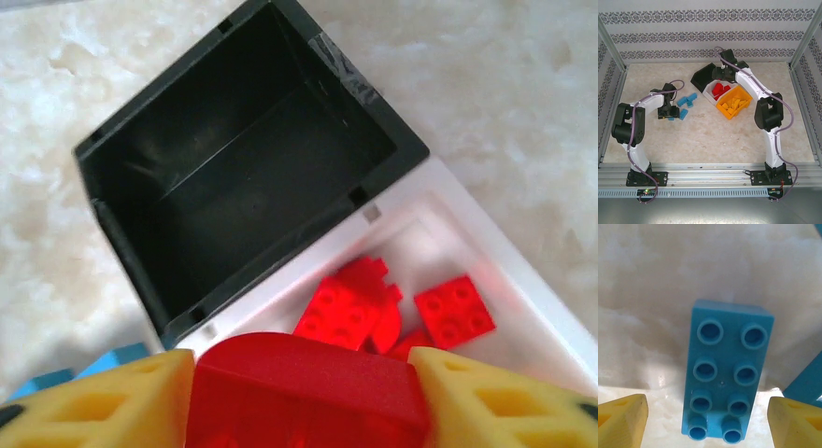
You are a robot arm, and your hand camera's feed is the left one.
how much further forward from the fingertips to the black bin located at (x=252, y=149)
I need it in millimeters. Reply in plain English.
Depth-wise, along the approach, the black bin located at (x=252, y=149) lies in front of the fingers by 186 mm.

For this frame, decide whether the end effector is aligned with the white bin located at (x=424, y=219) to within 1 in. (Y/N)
N.

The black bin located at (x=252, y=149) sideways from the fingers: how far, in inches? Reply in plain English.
The left/right gap between the gripper fingers and the black bin located at (x=252, y=149) measures 1.3 in to the left.

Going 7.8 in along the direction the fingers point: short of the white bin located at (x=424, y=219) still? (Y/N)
N.

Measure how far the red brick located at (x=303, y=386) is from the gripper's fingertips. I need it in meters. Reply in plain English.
The Euclidean distance from the gripper fingertips to the red brick located at (x=303, y=386) is 0.020 m.

